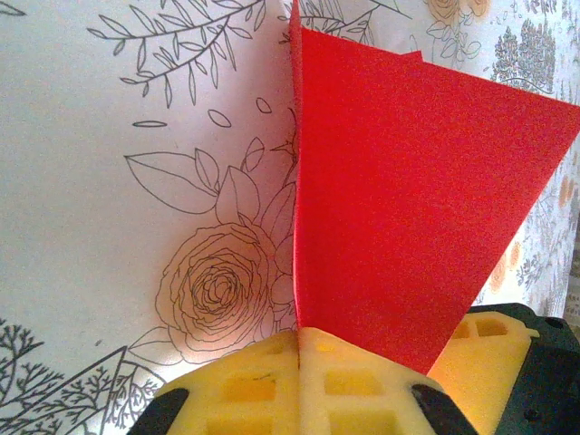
Q1. Compute the depth of pixel <563, 396> in camera coordinates. (Unit: inches)
A1. 4.9 in.

Q2. Guess how far pixel <132, 391> is from the lens. (Unit: inches)
A2. 3.5 in.

Q3. pixel <500, 381> further than 2 in from cam
A3. Yes.

Q4. Work out which of pixel <15, 292> and pixel <218, 132> is closer to the camera.
A4. Pixel <15, 292>.

Q5. camera to pixel <82, 341> distance pls
(Unit: inches)
A5. 3.1 in.

Q6. If I'm looking through this camera, how far away is pixel <169, 95>? (Unit: inches)
A6. 3.3 in.

Q7. Measure the straight-line distance from pixel <218, 132> to pixel <563, 396>. (Unit: inches)
A7. 5.8 in.

